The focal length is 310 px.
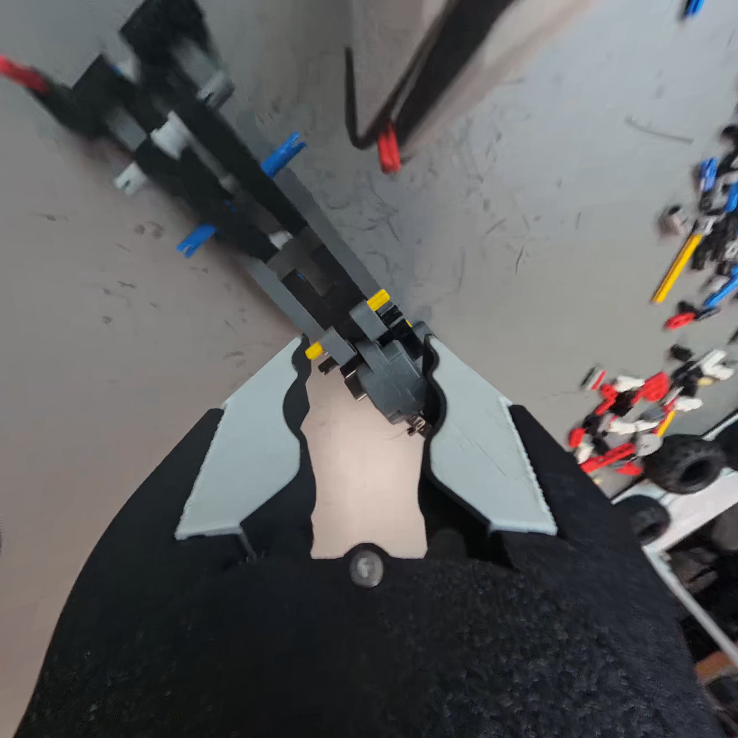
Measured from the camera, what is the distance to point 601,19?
123mm

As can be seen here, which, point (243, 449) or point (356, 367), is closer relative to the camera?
point (243, 449)

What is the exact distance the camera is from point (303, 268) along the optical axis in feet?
0.45

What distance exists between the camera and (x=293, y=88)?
4.54 inches

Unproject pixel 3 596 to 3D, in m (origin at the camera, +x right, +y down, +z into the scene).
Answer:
(-0.243, 0.151, 0.206)

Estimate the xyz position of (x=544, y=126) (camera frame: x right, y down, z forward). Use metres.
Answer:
(0.078, -0.108, 0.138)

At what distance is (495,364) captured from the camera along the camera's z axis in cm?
19.7

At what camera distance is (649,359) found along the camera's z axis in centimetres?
22.2

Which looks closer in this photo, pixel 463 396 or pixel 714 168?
pixel 463 396

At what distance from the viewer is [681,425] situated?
268 mm

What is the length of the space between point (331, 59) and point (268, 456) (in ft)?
0.46

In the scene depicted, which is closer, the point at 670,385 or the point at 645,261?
the point at 645,261

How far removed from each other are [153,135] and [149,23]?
0.03m

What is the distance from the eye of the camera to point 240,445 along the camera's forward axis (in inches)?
3.11

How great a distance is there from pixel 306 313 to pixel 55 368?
0.12m

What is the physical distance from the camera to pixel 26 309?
0.13 metres

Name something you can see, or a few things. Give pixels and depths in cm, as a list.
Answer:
- black tyre (682, 465): 25.1 cm
- dark grey block (389, 383): 12.7 cm

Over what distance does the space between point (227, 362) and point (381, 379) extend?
8.6 cm
